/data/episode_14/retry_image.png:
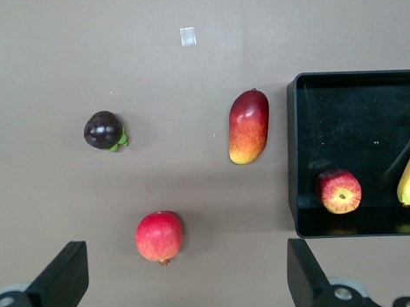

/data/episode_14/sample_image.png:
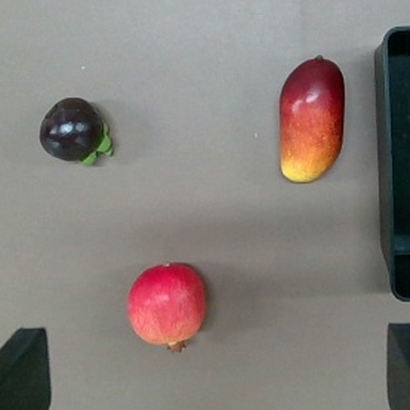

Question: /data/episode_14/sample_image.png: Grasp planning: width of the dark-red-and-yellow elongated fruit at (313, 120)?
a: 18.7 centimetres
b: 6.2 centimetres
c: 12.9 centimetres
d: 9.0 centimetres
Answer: b

